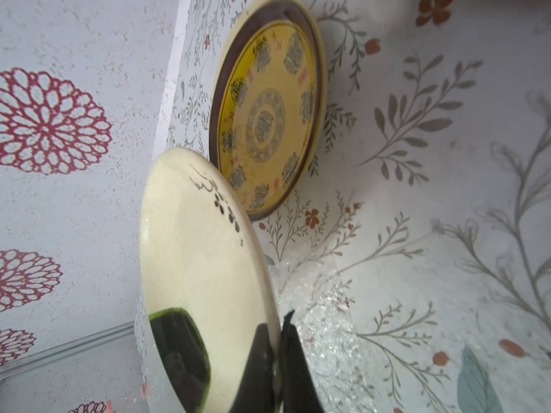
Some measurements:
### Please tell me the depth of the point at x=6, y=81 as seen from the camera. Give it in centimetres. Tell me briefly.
The estimated depth of the point at x=6, y=81 from the camera is 31.9 centimetres.

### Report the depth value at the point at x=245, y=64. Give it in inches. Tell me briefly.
The range from the camera to the point at x=245, y=64 is 8.5 inches.

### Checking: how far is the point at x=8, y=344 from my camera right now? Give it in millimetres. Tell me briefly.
The estimated depth of the point at x=8, y=344 from the camera is 646 millimetres.

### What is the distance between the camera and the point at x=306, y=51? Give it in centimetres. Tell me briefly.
The point at x=306, y=51 appears at a camera distance of 15.1 centimetres.

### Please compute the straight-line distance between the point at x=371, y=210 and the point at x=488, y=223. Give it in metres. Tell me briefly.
The Euclidean distance from the point at x=371, y=210 to the point at x=488, y=223 measures 0.054 metres.

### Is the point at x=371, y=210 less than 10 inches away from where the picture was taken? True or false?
true

